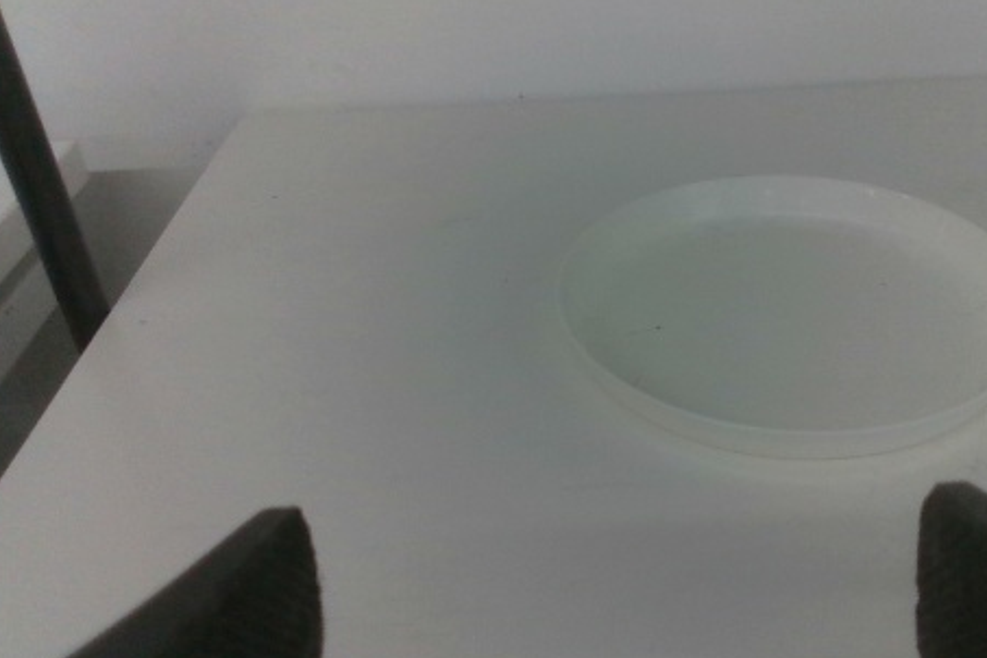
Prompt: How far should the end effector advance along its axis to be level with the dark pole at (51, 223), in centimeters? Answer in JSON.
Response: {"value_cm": 31.9}

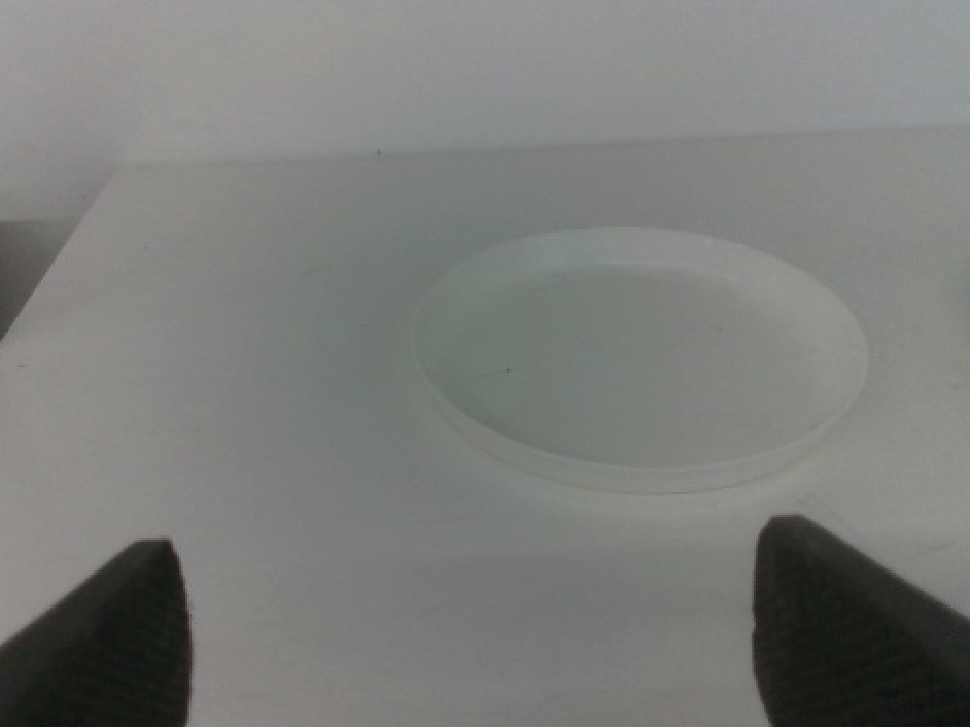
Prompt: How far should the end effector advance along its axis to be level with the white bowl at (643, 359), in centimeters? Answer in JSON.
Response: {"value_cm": 27.6}

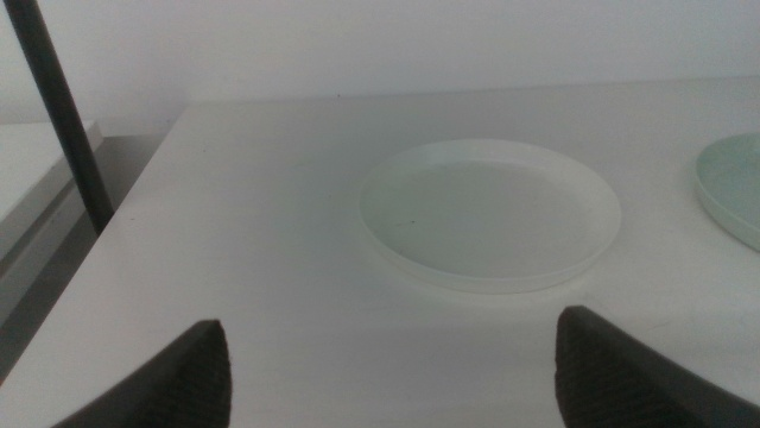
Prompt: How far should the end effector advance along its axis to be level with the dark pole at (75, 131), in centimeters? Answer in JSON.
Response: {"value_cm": 31.5}

